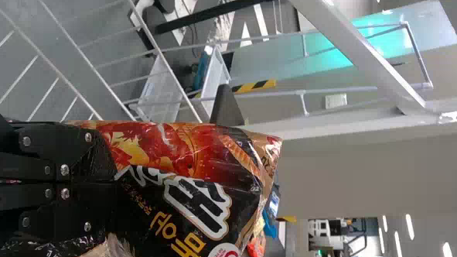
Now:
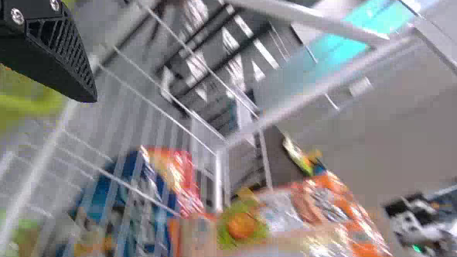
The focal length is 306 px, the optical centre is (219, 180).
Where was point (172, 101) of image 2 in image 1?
[140, 29]
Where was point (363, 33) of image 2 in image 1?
[396, 90]
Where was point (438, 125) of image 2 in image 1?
[387, 168]
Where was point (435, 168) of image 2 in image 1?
[367, 204]
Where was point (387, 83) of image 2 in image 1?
[361, 109]
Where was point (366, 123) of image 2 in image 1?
[327, 141]
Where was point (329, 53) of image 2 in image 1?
[321, 52]
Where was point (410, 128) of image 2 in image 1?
[363, 161]
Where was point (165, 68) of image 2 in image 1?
out of view
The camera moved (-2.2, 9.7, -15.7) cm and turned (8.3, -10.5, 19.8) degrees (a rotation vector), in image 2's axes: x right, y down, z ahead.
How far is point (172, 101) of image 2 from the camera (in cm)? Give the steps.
In image 1: (140, 29)
Lens distortion: small
With the camera's turn undone = (140, 29) rotated by (-8.3, 10.5, -19.8) degrees = (165, 108)
Parallax in x = 165 - 172 = -7 px, too small to triangulate
Depth by eye ≈ 237.9 cm
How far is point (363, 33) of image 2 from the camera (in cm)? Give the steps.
In image 1: (396, 90)
Lens distortion: small
With the camera's turn undone = (396, 90) rotated by (-8.3, 10.5, -19.8) degrees = (429, 60)
Parallax in x = 429 - 363 = 66 px
Pixels from centre = 429 - 219 = 210 px
Depth = (focal length * move right - pixels from centre * move ahead) / parallax = (306 * (-2.2) - 210 * (-15.7)) / 66 = (-673.2 - (-3297)) / 66 = 2623.8 / 66 = 39.8 cm
